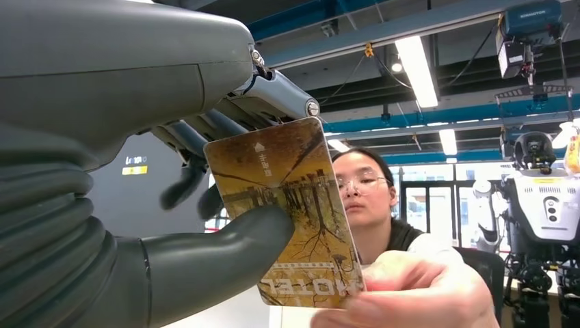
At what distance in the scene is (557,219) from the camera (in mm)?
1391

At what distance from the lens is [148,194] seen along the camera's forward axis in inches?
17.25

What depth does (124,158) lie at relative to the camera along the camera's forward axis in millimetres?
478

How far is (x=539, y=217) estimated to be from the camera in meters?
1.42

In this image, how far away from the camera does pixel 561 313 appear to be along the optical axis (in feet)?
4.72

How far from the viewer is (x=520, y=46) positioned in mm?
1601

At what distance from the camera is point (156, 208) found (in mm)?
426
